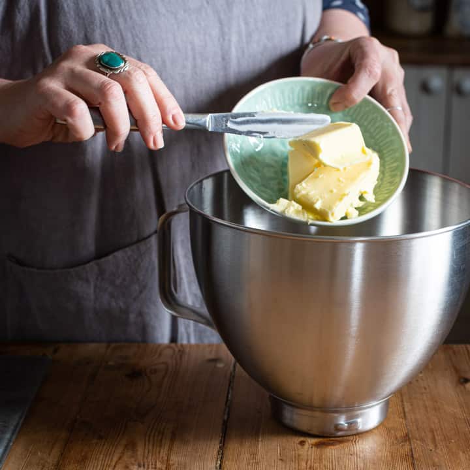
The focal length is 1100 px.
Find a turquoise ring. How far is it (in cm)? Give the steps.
Position in the image: (111, 62)
Endpoints: (94, 61), (128, 64)
Span in pixels = √((128 - 94)² + (64 - 61)²) = 34 px
Actual span ≈ 2.6 cm
Distance = focal length × actual span / span in pixels = 1100 × 2.6 / 34 = 84.1 cm
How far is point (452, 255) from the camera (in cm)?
76.1
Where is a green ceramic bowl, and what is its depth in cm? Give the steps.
Position in the image: (272, 153)
Endpoints: (225, 134), (407, 153)
Span in pixels = √((407 - 225)² + (153 - 134)²) = 183 px
Actual span ≈ 15.4 cm
Distance = focal length × actual span / span in pixels = 1100 × 15.4 / 183 = 92.6 cm
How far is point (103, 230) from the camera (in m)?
1.02
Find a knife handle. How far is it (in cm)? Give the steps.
Position in the image: (188, 118)
Endpoints: (55, 119), (208, 121)
Span in pixels = √((208 - 55)² + (121 - 119)²) = 153 px
Actual span ≈ 11.6 cm
Distance = focal length × actual span / span in pixels = 1100 × 11.6 / 153 = 83.4 cm
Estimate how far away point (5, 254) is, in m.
1.02
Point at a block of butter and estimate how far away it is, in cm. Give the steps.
Position in the image: (329, 174)
Endpoints: (294, 217), (361, 134)
Span in pixels = √((361 - 294)² + (217 - 134)²) = 107 px
Actual span ≈ 8.4 cm
Distance = focal length × actual span / span in pixels = 1100 × 8.4 / 107 = 86.4 cm
